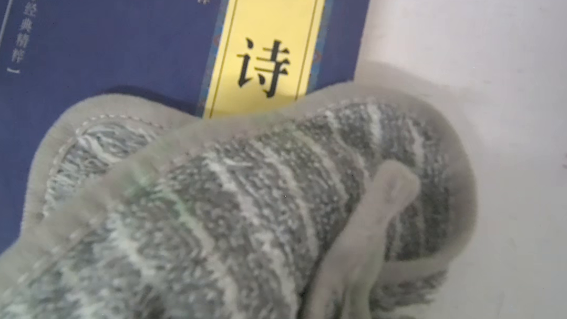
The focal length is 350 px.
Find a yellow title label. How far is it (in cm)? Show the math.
Position in the image: (263, 63)
Edges: (221, 32), (314, 50)
Size in pixels = sqrt((314 - 221)^2 + (50 - 32)^2) = 95 px
Physical size ≈ 3.2 cm
Depth = focal length * physical size / size in pixels = 350 * 3.2 / 95 = 11.8 cm
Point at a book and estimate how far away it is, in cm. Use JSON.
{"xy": [196, 6], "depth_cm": 12.4}
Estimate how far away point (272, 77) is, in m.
0.117
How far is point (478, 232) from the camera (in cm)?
11.0
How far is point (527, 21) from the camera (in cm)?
11.4
